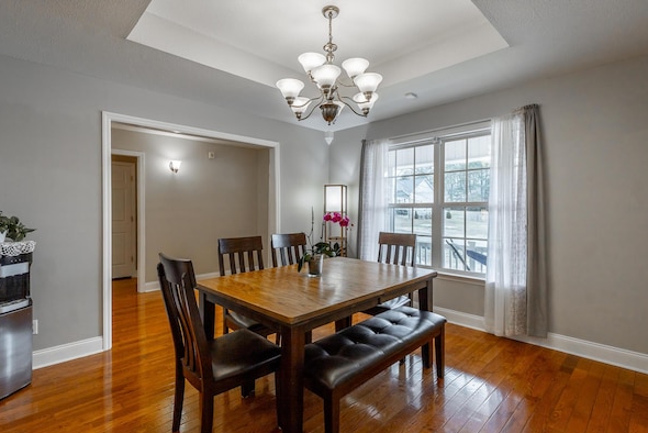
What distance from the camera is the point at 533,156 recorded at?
2956mm

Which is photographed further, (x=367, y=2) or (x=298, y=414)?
(x=367, y=2)

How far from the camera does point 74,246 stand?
9.08 ft

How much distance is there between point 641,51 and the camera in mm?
2434

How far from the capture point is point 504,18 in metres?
2.02

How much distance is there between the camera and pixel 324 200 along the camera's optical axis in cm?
482

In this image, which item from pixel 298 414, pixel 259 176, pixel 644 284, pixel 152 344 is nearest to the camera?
pixel 298 414

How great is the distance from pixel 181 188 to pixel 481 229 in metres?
4.33

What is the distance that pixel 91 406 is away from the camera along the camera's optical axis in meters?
2.07

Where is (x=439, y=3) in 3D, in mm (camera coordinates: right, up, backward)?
(786, 1443, -2221)

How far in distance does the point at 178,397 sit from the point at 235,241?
1.26 metres

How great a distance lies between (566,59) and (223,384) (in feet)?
10.8

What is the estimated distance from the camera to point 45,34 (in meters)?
2.19

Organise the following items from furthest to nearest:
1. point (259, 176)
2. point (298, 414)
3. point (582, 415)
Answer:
point (259, 176) > point (582, 415) > point (298, 414)

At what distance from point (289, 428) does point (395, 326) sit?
3.11ft

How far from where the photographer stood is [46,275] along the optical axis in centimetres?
263

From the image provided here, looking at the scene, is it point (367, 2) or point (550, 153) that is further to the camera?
point (550, 153)

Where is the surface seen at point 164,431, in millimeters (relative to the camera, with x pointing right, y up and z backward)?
(-899, -1206, -1825)

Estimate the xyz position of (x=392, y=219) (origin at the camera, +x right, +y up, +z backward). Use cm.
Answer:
(89, -4, -423)

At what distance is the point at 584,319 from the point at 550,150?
1487 millimetres

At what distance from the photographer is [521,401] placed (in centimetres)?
212

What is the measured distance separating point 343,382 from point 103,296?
8.05 feet
